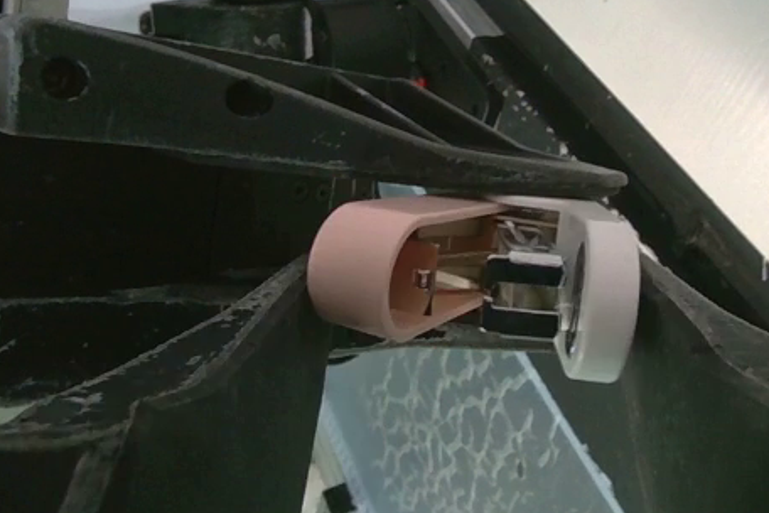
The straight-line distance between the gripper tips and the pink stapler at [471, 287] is 0.2 inches.
